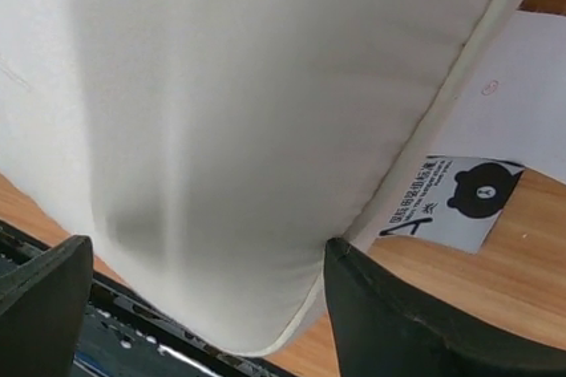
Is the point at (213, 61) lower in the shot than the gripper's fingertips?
No.
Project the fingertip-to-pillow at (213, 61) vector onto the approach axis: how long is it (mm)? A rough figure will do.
12mm.
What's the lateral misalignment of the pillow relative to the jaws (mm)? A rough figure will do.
Right: 3mm.
